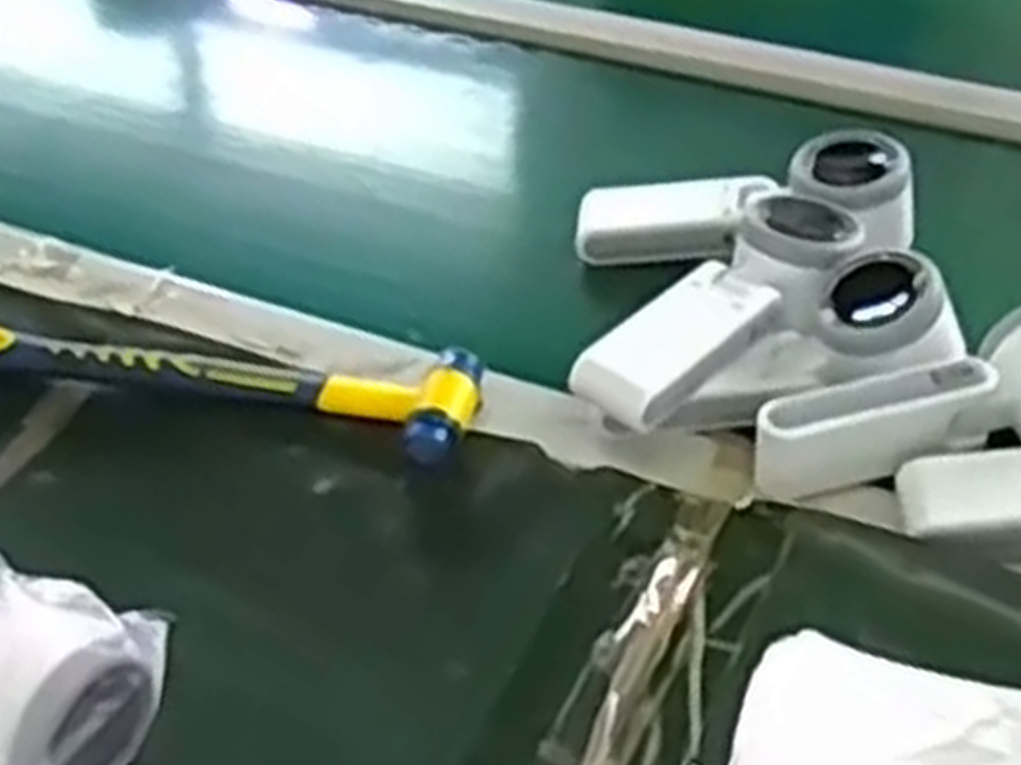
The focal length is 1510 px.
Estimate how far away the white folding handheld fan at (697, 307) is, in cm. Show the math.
Edges: (817, 198), (604, 417)
Actual size ≈ 13.9 cm
Size in the image = √((817 - 604)² + (417 - 198)²) = 305 px
Distance from the camera = focal length × actual size / size in the image = 1510 × 13.9 / 305 = 68.8 cm
